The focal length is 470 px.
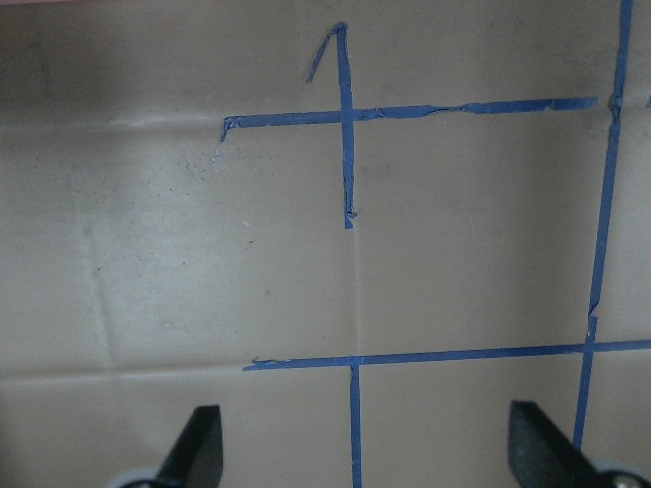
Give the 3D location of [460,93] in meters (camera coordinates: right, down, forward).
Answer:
(0.112, -0.129, 0.410)

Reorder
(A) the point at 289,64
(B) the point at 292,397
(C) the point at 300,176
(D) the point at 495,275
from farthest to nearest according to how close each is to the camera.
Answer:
1. (B) the point at 292,397
2. (D) the point at 495,275
3. (C) the point at 300,176
4. (A) the point at 289,64

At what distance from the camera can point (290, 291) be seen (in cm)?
45.9

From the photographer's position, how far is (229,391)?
19.23 inches

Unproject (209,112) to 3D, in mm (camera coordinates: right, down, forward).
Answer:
(-107, -112, 411)

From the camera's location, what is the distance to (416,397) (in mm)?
493

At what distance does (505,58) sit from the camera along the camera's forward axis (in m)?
0.403

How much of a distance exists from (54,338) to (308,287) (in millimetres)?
259

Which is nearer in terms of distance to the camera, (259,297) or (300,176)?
(300,176)

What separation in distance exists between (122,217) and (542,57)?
1.310ft

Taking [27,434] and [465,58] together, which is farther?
[27,434]

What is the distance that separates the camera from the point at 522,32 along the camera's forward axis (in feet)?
1.302

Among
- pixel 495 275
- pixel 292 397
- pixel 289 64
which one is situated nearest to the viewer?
pixel 289 64

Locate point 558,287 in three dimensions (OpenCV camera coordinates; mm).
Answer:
(223, 46, 462)

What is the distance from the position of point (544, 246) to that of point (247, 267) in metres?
0.285

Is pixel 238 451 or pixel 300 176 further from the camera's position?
pixel 238 451

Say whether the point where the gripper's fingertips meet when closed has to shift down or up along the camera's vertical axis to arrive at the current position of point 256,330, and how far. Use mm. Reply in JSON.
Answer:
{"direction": "down", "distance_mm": 30}

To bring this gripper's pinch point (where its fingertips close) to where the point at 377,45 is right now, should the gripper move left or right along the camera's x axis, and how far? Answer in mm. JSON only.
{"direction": "right", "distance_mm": 28}

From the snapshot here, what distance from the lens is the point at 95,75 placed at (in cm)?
40.0

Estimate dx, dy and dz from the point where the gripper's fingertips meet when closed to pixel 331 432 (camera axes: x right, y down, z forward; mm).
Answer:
(-11, 146, 344)

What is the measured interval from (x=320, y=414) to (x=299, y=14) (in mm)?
387

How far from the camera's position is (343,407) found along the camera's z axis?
0.495m

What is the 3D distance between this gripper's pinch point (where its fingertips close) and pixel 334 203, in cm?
29.2

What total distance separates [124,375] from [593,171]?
0.498m

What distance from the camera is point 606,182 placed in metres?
0.434

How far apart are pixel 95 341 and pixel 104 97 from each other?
23.7 cm

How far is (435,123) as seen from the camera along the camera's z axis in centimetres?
41.7
